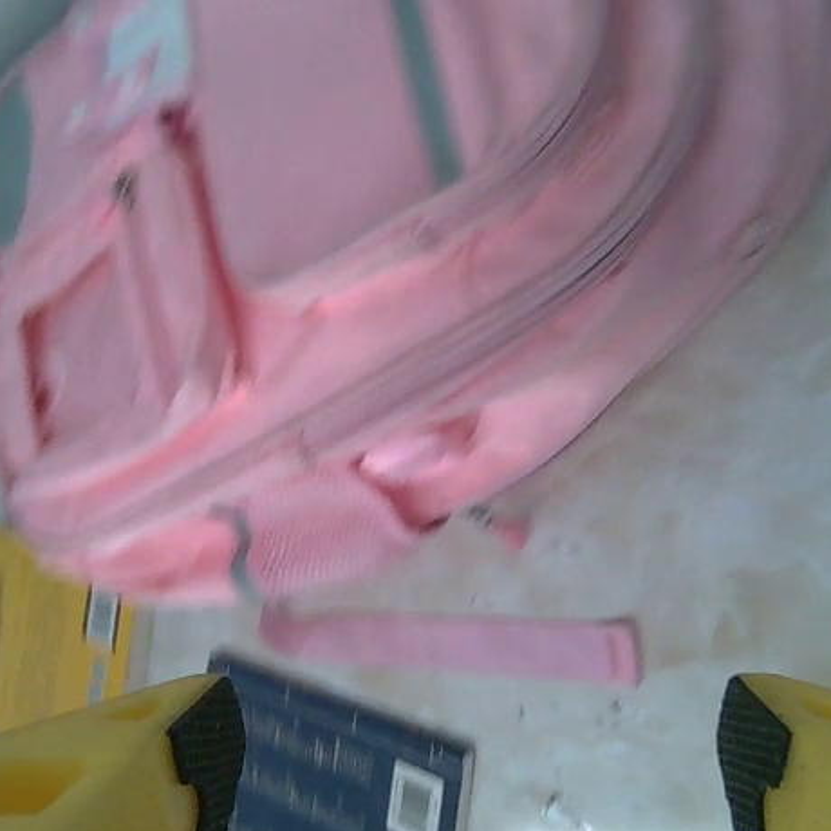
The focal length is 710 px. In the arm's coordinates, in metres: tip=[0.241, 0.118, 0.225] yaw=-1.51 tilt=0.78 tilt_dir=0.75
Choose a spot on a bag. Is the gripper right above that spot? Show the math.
Bag: pixel (405, 235)
Where the gripper would land: (771, 587)
Gap right in the picture: about -0.083 m
Gap up in the picture: about 0.115 m
Picture right, in the arm's axes = (cos(yaw), sin(yaw)) = (cos(-1.51), sin(-1.51)) = (0.061, -0.998)
Picture up, in the arm's axes = (-sin(yaw), cos(yaw)) = (0.998, 0.061)
Move = gap right * picture right + gap up * picture up = -0.083 * (0.061, -0.998) + 0.115 * (0.998, 0.061) = (0.110, 0.090) m
Target = tip + move = (0.241, 0.118) + (0.110, 0.090) = (0.351, 0.208) m
Length of the move = sqrt(0.110^2 + 0.090^2) = 0.142 m
Lined up (within 0.02 m)? 0.142 >= 0.02, so no
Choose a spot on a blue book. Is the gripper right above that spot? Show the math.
Blue book: pixel (335, 786)
Where the gripper would land: (771, 587)
Gap right in the picture: about -0.217 m
Gap up in the picture: about -0.111 m
Picture right, in the arm's axes = (cos(yaw), sin(yaw)) = (cos(-1.51), sin(-1.51)) = (0.061, -0.998)
Picture up, in the arm's axes = (-sin(yaw), cos(yaw)) = (0.998, 0.061)
Move = gap right * picture right + gap up * picture up = -0.217 * (0.061, -0.998) + (-0.111) * (0.998, 0.061) = (-0.124, 0.210) m
Target = tip + move = (0.241, 0.118) + (-0.124, 0.210) = (0.117, 0.328) m
Length of the move = sqrt((-0.124)^2 + 0.210^2) = 0.244 m
Lined up (within 0.02 m)? 0.244 >= 0.02, so no
